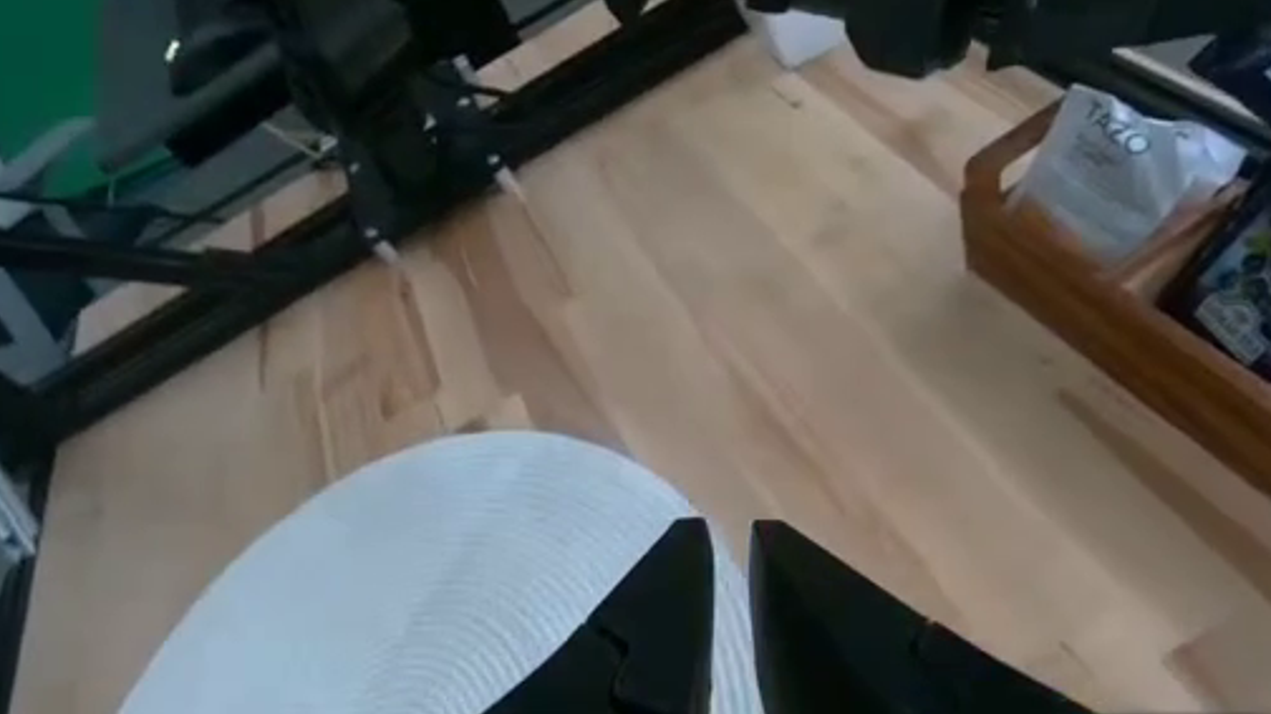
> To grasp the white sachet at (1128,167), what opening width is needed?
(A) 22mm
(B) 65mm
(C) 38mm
(B) 65mm
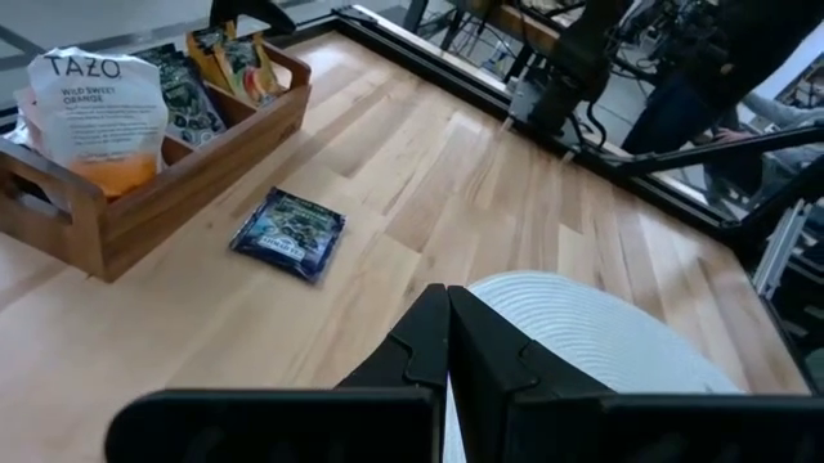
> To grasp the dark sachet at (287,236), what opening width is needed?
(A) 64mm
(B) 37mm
(A) 64mm
